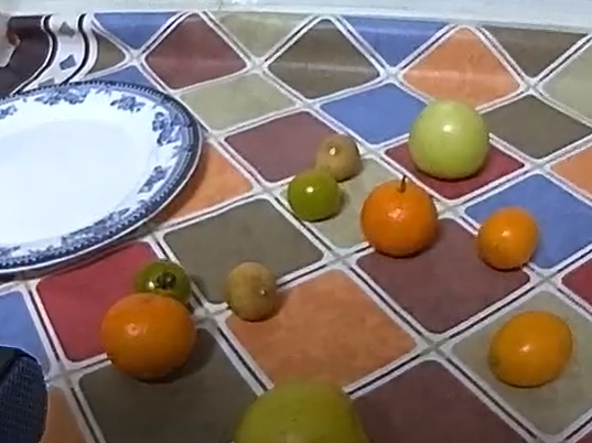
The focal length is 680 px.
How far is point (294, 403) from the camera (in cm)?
23.4
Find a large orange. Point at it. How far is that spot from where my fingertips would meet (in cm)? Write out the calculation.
Where the fingertips would meet: at (330, 336), depth ≈ 12.9 cm
Large orange: at (398, 218), depth ≈ 35.0 cm
Forward = object depth - fingertip depth = 35.0 - 12.9 = 22.1 cm
Right of the fingertips ≈ 3.7 cm
Down from the fingertips ≈ 0.0 cm
Straight-line distance = √(forward² + right² + down²) = √(22.1² + 3.7² + 0.0²) = 22.4 cm
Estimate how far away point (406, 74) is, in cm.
53.3
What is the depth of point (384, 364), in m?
0.301
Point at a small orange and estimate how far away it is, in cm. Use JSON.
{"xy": [147, 327], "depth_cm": 28.2}
